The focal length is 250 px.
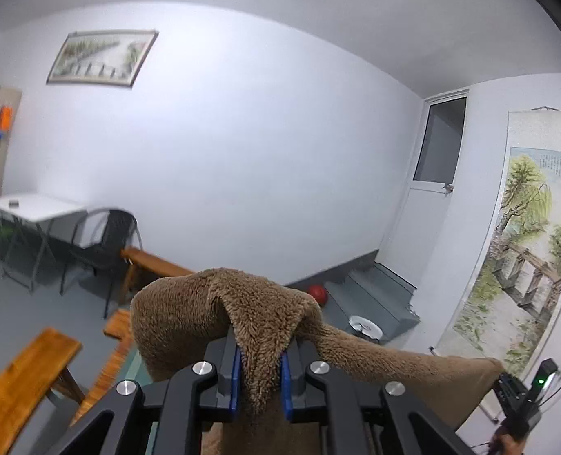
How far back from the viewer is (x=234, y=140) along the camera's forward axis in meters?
2.070

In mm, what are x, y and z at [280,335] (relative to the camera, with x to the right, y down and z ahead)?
(1, 42, 92)

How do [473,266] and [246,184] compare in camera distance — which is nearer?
[473,266]

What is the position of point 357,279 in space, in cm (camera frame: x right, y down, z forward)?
(78.4, 51.3, 241.9)

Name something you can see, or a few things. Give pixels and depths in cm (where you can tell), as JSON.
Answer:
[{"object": "brown fleece garment", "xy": [223, 303], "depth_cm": 10.1}, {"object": "black chair", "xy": [105, 246], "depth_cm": 182.0}, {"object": "white folding desk", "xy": [36, 208]}]

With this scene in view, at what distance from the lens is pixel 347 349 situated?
111 millimetres

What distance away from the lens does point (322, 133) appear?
2.225 meters

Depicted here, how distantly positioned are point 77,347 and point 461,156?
9.819 feet

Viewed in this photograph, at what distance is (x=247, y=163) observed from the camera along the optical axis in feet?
6.989

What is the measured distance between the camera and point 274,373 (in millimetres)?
83

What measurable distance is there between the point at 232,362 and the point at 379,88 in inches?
113.58

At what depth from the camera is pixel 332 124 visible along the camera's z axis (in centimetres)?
222.7

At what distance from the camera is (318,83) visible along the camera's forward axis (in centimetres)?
211.9

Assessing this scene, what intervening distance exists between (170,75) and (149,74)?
0.213 meters

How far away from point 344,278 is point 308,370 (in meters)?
2.648

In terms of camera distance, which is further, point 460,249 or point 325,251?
point 325,251

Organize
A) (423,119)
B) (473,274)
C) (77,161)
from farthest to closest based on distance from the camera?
1. (423,119)
2. (77,161)
3. (473,274)

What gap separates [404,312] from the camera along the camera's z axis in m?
1.828
